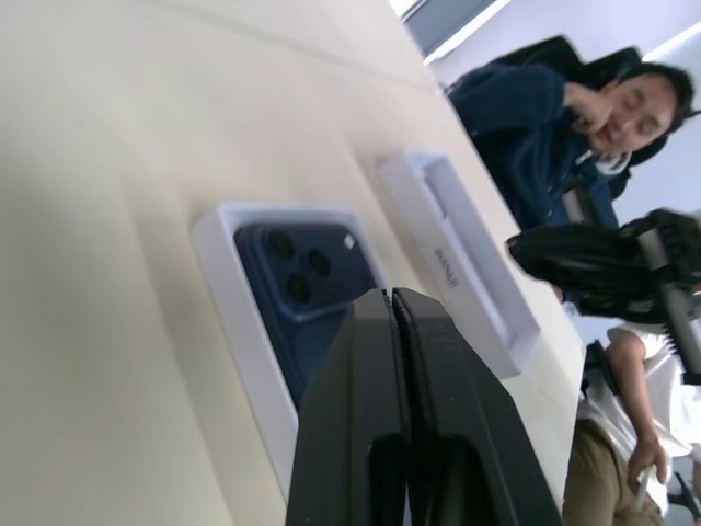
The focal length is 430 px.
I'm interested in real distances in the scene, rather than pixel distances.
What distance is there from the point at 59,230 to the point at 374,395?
0.121 m

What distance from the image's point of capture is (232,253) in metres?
0.165

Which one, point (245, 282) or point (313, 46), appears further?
point (313, 46)

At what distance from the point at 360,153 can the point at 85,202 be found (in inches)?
8.12

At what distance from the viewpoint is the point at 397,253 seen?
0.293m

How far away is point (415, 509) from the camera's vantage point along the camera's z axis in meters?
0.064

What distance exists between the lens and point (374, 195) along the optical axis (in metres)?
0.304

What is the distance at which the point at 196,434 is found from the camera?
5.42 inches

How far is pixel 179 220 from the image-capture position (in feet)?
0.552

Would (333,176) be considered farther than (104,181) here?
Yes

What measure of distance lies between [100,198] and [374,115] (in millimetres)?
264

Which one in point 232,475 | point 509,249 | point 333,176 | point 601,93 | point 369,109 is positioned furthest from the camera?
point 601,93

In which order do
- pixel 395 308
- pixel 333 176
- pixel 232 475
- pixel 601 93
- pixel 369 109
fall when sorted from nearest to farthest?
pixel 395 308 → pixel 232 475 → pixel 333 176 → pixel 369 109 → pixel 601 93

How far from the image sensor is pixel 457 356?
2.79 inches

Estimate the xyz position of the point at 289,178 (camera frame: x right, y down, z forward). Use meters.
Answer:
(-0.033, -0.048, 0.236)

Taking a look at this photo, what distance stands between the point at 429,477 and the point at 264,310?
11.1 centimetres

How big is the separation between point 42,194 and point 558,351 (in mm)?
494

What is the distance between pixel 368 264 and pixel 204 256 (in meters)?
0.086

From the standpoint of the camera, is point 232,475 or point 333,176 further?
point 333,176

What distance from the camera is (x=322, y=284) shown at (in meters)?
0.186

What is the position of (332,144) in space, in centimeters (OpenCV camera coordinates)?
(-1.2, -8.2, 29.0)

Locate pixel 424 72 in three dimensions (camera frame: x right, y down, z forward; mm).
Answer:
(98, -260, 575)

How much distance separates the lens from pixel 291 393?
15.4 centimetres
